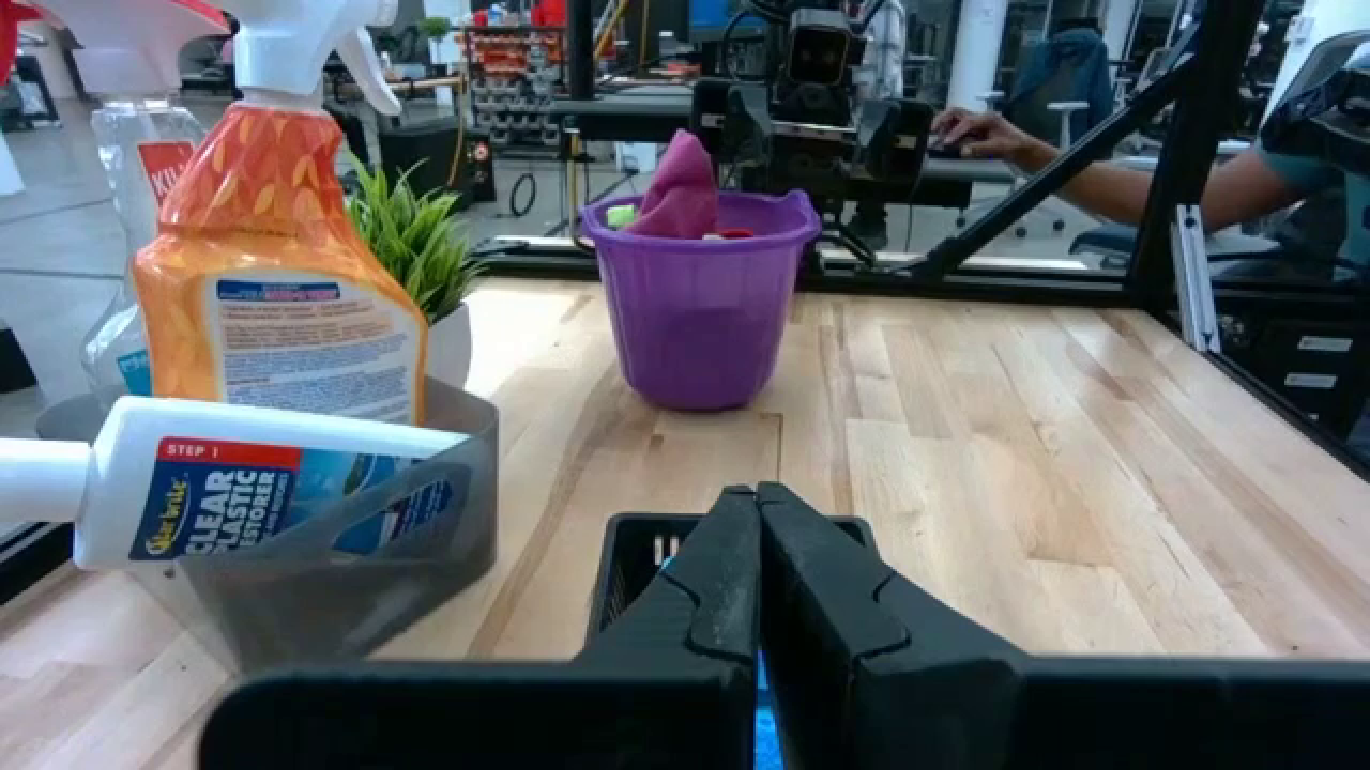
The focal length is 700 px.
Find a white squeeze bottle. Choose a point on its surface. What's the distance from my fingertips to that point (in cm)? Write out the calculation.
Where the fingertips would meet: at (755, 512), depth: about 11.0 cm
White squeeze bottle: at (202, 473), depth: about 24.7 cm
Forward = object depth - fingertip depth = 24.7 - 11.0 = 13.7 cm
Right of the fingertips: about -18.6 cm
Down from the fingertips: about 1.1 cm
Total distance = sqrt(forward^2 + right^2 + down^2) = sqrt(13.7^2 + (-18.6)^2 + 1.1^2) = 23.1 cm
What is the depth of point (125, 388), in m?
0.31
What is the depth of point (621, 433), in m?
0.47
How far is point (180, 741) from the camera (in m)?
0.26
